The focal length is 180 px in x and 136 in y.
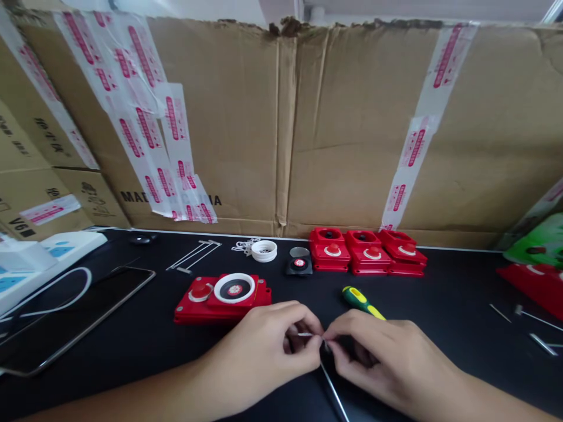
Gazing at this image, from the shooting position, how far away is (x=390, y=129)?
311mm

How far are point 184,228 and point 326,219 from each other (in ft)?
1.200

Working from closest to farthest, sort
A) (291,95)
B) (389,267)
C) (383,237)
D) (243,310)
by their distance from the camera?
(243,310), (291,95), (389,267), (383,237)

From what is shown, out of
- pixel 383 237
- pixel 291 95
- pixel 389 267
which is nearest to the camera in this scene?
pixel 291 95

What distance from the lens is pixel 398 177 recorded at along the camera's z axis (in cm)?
36.6

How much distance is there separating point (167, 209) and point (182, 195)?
0.070 m

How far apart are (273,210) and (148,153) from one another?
28.7 centimetres

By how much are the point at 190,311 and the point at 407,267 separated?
0.387 metres

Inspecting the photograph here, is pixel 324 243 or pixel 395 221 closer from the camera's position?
pixel 324 243

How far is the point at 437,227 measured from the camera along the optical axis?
43.9cm

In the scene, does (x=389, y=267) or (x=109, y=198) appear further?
(x=109, y=198)

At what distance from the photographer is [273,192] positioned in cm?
40.5

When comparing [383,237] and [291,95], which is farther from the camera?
[383,237]

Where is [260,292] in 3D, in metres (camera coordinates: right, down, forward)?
(-0.031, 0.162, 0.278)

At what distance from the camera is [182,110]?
1.032 feet

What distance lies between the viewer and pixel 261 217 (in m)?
0.449

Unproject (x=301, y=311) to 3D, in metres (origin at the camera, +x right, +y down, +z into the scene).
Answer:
(0.023, 0.153, 0.210)

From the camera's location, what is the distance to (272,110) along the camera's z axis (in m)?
0.306

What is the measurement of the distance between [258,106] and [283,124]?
0.175 ft

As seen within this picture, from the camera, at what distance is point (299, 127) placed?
326mm

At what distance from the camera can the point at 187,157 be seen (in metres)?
0.365

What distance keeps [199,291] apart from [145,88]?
0.416 m

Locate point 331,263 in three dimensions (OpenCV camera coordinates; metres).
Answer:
(0.100, 0.140, 0.360)
